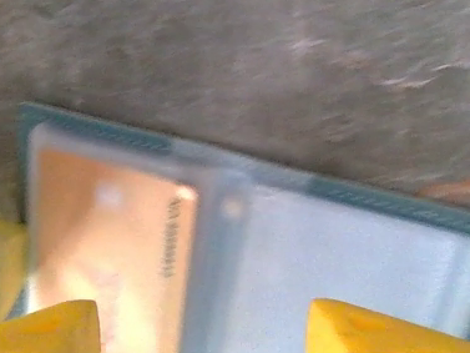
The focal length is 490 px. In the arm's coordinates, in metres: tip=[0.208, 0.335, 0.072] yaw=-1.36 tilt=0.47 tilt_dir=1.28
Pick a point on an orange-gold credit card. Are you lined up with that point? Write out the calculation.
Orange-gold credit card: at (114, 223)
Spot straight below the gripper: (271, 229)
Error right in the picture ≈ -0.046 m
Error up in the picture ≈ -0.003 m
Picture right, in the arm's axes = (cos(yaw), sin(yaw)) = (cos(-1.36), sin(-1.36)) = (0.209, -0.978)
Picture up, in the arm's axes = (-sin(yaw), cos(yaw)) = (0.978, 0.209)
Move = error right · picture right + error up · picture up = -0.046 · (0.209, -0.978) + (-0.003) · (0.978, 0.209) = (-0.013, 0.044) m
New position = tip + move = (0.208, 0.335) + (-0.013, 0.044) = (0.195, 0.379) m
Distance to move = √((-0.013)² + 0.044²) = 0.046 m
Lined up (within 0.02 m)? 0.046 ≥ 0.02, so no
